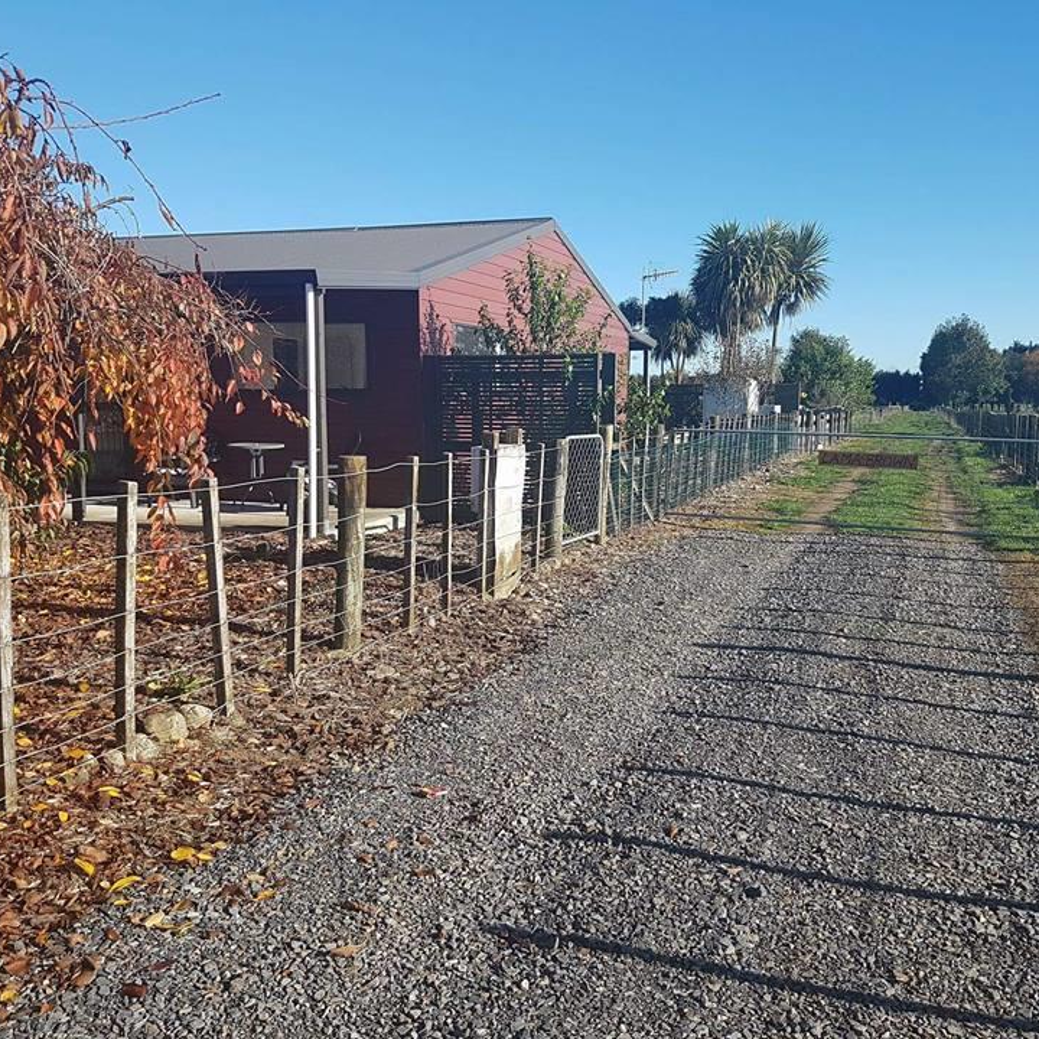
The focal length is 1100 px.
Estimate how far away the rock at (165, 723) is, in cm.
569.1
